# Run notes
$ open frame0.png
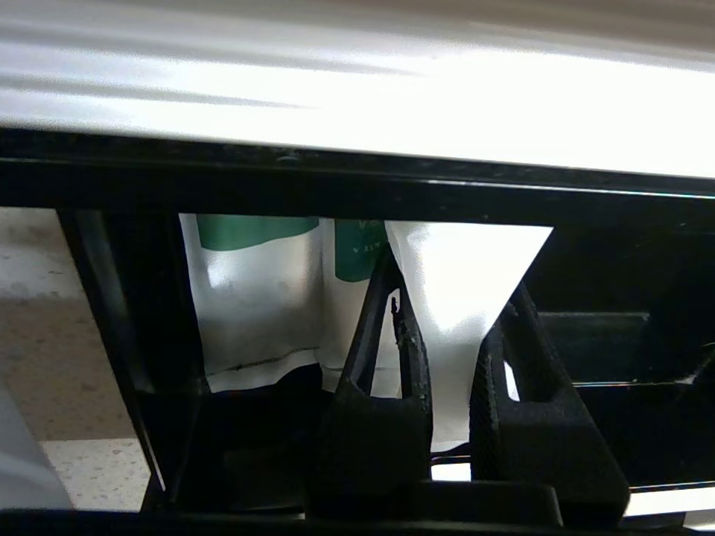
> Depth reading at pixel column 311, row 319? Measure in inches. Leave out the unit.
6.0
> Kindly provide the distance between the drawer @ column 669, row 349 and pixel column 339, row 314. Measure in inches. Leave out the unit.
5.4
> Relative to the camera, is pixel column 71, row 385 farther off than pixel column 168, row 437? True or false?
true
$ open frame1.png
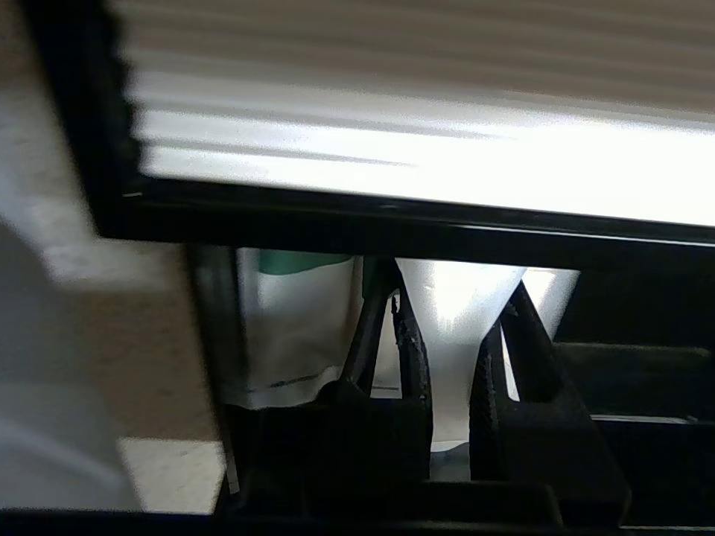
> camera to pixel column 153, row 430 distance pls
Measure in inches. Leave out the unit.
8.6
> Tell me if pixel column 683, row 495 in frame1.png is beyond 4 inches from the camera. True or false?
true
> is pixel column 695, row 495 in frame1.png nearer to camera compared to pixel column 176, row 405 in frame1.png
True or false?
true
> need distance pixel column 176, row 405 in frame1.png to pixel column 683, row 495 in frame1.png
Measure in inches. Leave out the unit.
7.6
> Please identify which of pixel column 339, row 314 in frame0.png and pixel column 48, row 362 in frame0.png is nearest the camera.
pixel column 339, row 314 in frame0.png
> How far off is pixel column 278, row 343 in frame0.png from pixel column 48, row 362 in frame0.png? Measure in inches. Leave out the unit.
3.4
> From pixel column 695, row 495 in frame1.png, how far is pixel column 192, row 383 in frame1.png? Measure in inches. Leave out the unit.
7.4
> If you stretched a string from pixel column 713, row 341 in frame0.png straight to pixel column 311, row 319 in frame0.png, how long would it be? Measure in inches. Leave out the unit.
6.0
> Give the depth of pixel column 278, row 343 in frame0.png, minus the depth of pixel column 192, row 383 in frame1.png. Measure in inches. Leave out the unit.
-1.6
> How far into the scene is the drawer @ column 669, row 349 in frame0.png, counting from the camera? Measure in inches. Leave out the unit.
7.2
